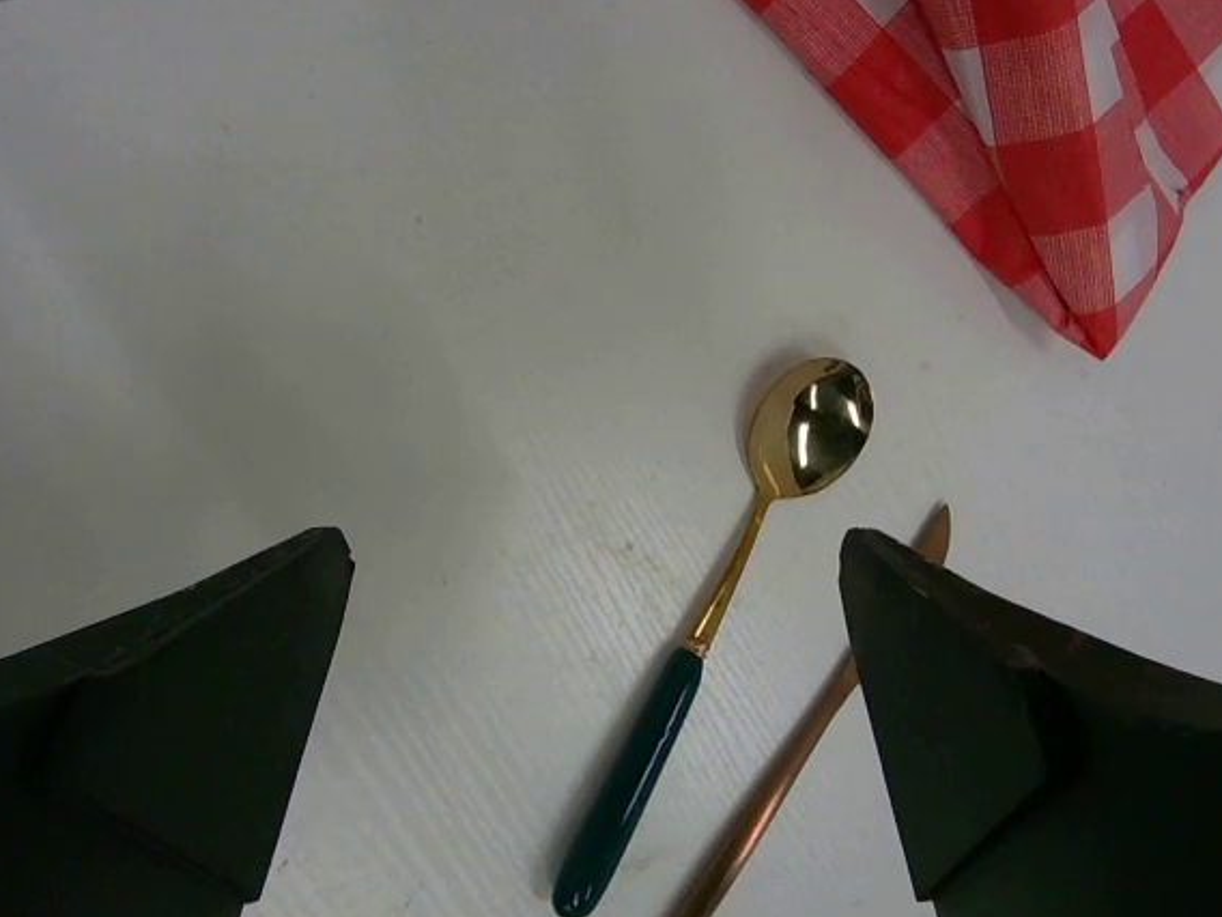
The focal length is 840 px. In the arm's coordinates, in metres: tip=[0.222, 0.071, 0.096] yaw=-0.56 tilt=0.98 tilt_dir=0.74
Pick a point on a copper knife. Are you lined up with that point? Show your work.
Copper knife: at (769, 806)
Going straight down, the gripper lands at: (494, 525)
Error right in the image ≈ 0.087 m
Error up in the image ≈ -0.090 m
Image right, in the arm's axes = (cos(yaw), sin(yaw)) = (cos(-0.56), sin(-0.56)) = (0.847, -0.531)
Image up, in the arm's axes = (-sin(yaw), cos(yaw)) = (0.531, 0.847)
Move = error right · image right + error up · image up = 0.087 · (0.847, -0.531) + (-0.090) · (0.531, 0.847) = (0.026, -0.122) m
Target = tip + move = (0.222, 0.071) + (0.026, -0.122) = (0.248, -0.051) m
Length of the move = √(0.026² + (-0.122)²) = 0.125 m
Lined up (within 0.02 m)? 0.125 ≥ 0.02, so no
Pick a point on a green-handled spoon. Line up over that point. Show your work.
Green-handled spoon: at (700, 649)
Going straight down, the gripper lands at: (494, 525)
Error right in the image ≈ 0.062 m
Error up in the image ≈ -0.039 m
Image right, in the arm's axes = (cos(yaw), sin(yaw)) = (cos(-0.56), sin(-0.56)) = (0.847, -0.531)
Image up, in the arm's axes = (-sin(yaw), cos(yaw)) = (0.531, 0.847)
Move = error right · image right + error up · image up = 0.062 · (0.847, -0.531) + (-0.039) · (0.531, 0.847) = (0.032, -0.066) m
Target = tip + move = (0.222, 0.071) + (0.032, -0.066) = (0.254, 0.005) m
Length of the move = √(0.032² + (-0.066)²) = 0.073 m
Lined up to begin with (within 0.02 m)? 0.073 ≥ 0.02, so no
